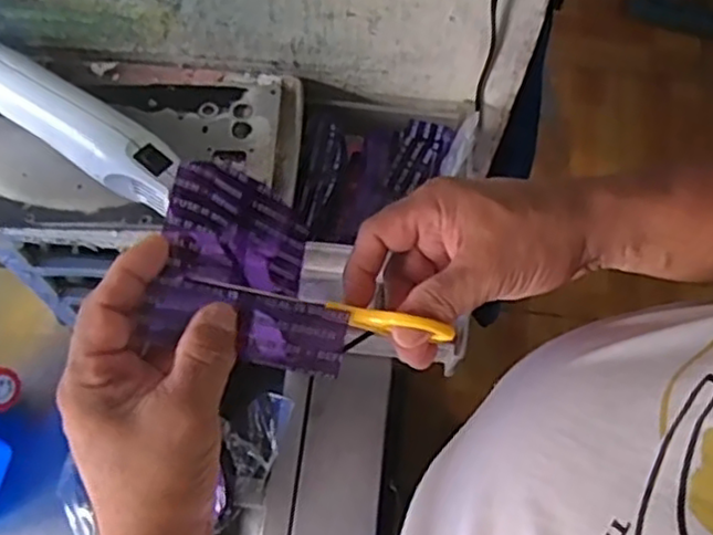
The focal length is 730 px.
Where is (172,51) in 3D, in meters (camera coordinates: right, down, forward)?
(-0.136, -0.160, 0.544)

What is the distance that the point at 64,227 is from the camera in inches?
19.58

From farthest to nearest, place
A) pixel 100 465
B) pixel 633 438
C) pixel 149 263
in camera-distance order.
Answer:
pixel 149 263 → pixel 100 465 → pixel 633 438

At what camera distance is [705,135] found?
1440mm

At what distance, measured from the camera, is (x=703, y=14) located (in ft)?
5.15

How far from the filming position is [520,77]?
1.743 feet

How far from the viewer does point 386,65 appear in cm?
53.8

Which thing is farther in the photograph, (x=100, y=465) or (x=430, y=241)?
(x=430, y=241)

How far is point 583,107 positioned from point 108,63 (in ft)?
3.73

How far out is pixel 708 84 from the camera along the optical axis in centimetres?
149.8

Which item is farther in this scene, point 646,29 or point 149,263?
point 646,29

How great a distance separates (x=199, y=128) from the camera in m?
0.53

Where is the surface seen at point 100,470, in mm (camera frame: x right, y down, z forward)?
(-107, 85, 309)

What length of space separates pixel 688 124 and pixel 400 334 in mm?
1343

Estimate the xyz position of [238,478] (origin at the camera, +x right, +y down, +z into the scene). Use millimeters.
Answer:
(-107, 192, 670)

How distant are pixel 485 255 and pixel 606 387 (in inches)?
3.12

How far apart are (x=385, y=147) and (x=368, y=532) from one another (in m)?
0.35

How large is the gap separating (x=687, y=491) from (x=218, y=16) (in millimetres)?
416

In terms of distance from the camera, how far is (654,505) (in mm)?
252

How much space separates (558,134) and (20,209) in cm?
117.7

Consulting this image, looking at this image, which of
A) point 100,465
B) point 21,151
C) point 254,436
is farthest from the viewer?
point 254,436

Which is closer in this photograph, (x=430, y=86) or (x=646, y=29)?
(x=430, y=86)

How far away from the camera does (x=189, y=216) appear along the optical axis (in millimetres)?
365
